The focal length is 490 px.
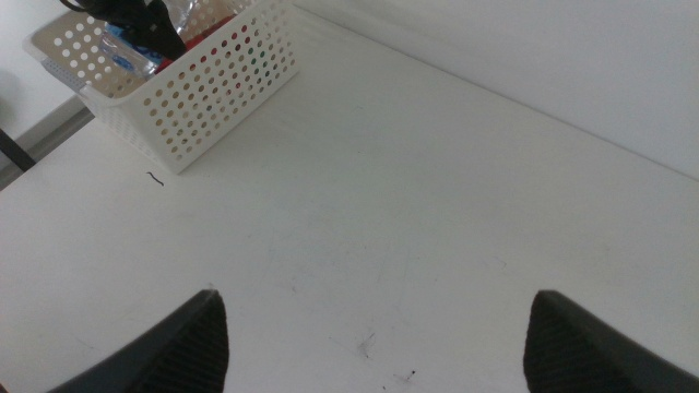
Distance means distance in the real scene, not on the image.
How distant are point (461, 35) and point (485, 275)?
0.983ft

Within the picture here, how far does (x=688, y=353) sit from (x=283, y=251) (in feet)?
1.329

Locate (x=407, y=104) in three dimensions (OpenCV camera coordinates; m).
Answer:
(0.076, -0.120, 0.648)

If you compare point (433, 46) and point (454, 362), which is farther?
point (433, 46)

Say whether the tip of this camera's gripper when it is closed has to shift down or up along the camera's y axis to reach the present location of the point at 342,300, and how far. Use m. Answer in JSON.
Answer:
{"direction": "down", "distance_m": 0.078}

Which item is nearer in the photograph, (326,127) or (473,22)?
(473,22)

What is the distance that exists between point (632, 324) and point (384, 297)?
0.776 ft

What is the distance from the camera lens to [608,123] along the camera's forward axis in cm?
57.0

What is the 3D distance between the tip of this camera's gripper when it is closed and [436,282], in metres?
0.407

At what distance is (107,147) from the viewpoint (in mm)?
654

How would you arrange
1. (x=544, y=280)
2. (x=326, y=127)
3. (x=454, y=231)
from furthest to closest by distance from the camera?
(x=326, y=127) → (x=454, y=231) → (x=544, y=280)

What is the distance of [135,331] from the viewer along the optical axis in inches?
20.25

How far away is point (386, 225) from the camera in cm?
55.4

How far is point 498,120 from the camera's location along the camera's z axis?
0.620m

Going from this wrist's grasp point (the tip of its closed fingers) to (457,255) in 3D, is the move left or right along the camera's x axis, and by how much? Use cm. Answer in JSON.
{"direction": "right", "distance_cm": 10.8}

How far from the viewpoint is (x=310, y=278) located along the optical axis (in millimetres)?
527

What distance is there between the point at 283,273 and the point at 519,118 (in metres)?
0.347

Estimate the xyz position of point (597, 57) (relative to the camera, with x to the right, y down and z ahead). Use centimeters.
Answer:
(26.0, -14.5, 52.1)

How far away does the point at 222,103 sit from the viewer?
60.5cm

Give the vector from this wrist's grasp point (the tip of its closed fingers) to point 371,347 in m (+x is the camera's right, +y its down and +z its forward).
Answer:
(0.015, 0.117, 0.364)

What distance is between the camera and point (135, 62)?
582 millimetres

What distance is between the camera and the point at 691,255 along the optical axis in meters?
0.504

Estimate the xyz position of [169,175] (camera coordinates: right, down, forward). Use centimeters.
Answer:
(-22.5, -2.5, 62.1)

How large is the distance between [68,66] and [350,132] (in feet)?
1.146

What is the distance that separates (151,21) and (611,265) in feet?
1.753

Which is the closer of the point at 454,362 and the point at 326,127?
the point at 454,362

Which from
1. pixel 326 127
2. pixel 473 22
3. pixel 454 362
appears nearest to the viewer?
pixel 454 362
